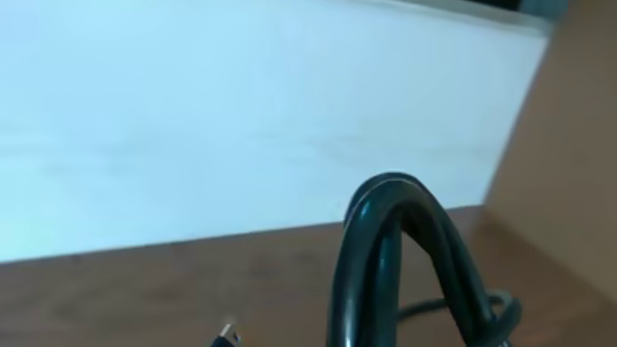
is the camera less than 50 centimeters away from the surface at x=612, y=256
(1) Yes
(2) No
2
How far is the surface at x=77, y=329 away from the surface at x=35, y=235?
(1) 14.2 centimeters
(2) 22.1 centimeters
1
Depth reading at the surface at x=515, y=109?
(1) 9.5 centimeters
(2) 99.5 centimeters
(3) 20.8 centimeters
(4) 45.5 centimeters
2
whats closer to the camera the surface at x=495, y=28 or the surface at x=77, y=329
(1) the surface at x=495, y=28
(2) the surface at x=77, y=329
2
